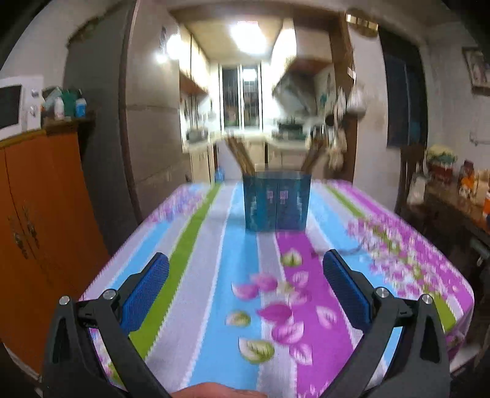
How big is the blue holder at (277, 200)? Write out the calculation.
Actual size ~ 14.9 cm
Edges: (244, 202), (308, 201)
Size in the image = sqrt((308 - 244)**2 + (202 - 201)**2) = 64 px
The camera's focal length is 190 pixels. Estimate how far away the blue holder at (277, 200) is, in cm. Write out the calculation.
Distance from the camera = focal length * actual size / size in the image = 190 * 14.9 / 64 = 44.2 cm
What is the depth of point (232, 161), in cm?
305.2
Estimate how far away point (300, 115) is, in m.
2.38
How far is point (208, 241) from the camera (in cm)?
40.8
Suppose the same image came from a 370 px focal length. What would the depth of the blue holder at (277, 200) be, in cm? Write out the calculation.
Distance from the camera = focal length * actual size / size in the image = 370 * 14.9 / 64 = 86.1 cm
